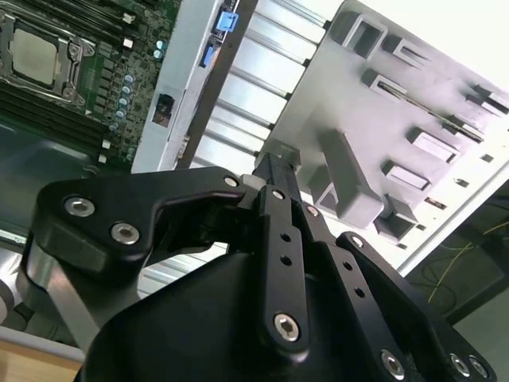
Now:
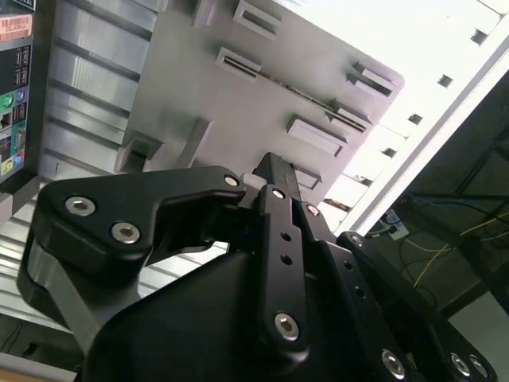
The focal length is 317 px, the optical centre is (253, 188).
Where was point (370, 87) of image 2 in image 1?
[494, 107]
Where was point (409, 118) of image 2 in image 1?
[508, 130]
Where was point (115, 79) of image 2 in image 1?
[269, 97]
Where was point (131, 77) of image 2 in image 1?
[282, 96]
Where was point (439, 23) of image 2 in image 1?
out of view
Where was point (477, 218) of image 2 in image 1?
[500, 218]
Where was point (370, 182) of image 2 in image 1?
[466, 184]
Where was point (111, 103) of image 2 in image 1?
[261, 117]
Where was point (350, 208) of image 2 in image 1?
[445, 206]
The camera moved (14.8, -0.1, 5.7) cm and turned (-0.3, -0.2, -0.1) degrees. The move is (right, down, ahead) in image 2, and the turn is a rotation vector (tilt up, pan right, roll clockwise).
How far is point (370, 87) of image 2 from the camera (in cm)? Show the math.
Same point in image 1: (494, 107)
Lens distortion: small
Corrected for the turn = (494, 107) rotated by (0.3, 0.2, 0.1) degrees = (496, 105)
Parallax in x = 496 − 370 = 126 px
Pixels from centre = 496 − 253 = 243 px
Depth = (focal length × move right − pixels from centre × move ahead) / parallax = (317 × 14.8 − 243 × 5.7) / 126 = (4691.6 − 1385.1) / 126 = 3306.5 / 126 = 26.2 cm
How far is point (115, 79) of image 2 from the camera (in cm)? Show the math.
Same point in image 1: (269, 97)
Lens distortion: small
Corrected for the turn = (269, 97) rotated by (0.3, 0.2, 0.1) degrees = (270, 95)
Parallax in x = 270 − 115 = 155 px
Pixels from centre = 270 − 253 = 17 px
Depth = (focal length × move right − pixels from centre × move ahead) / parallax = (317 × 14.8 − 17 × 5.7) / 155 = (4691.6 − 96.9) / 155 = 4594.7 / 155 = 29.6 cm
